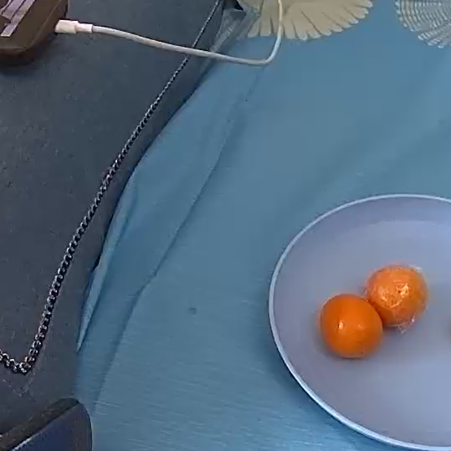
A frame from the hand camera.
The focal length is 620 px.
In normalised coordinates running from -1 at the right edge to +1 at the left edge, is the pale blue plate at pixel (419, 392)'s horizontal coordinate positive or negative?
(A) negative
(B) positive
(A)

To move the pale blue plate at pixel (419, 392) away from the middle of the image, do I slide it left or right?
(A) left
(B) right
(B)

